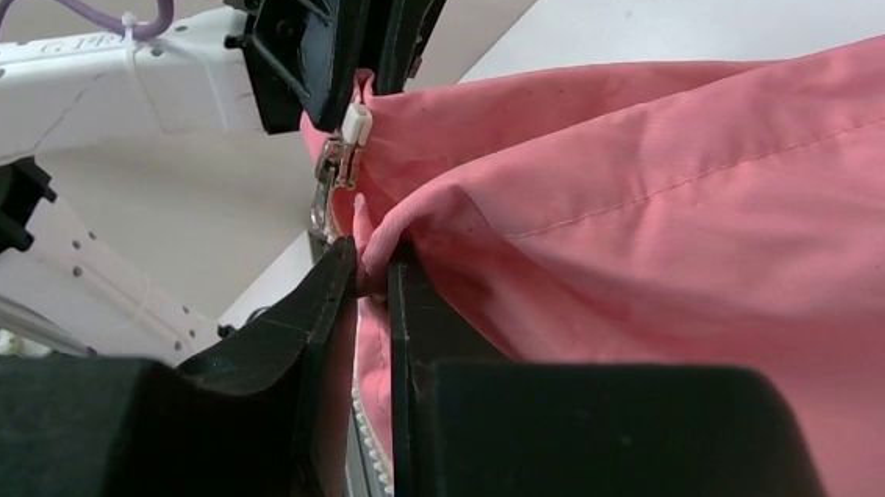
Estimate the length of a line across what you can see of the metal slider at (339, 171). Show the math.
True size ≈ 1.1 cm
Edge pixels: (315, 165), (356, 176)
Size in the image = √((356 − 315)² + (176 − 165)²) = 42 px
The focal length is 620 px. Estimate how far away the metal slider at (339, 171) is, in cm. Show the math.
Depth = focal length × true size ÷ size in the image = 620 × 1.1 ÷ 42 = 16.2 cm
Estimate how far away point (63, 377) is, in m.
0.04
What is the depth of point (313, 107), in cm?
17.5
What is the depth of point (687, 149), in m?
0.18
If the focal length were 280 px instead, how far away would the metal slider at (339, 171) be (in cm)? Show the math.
Depth = focal length × true size ÷ size in the image = 280 × 1.1 ÷ 42 = 7.3 cm
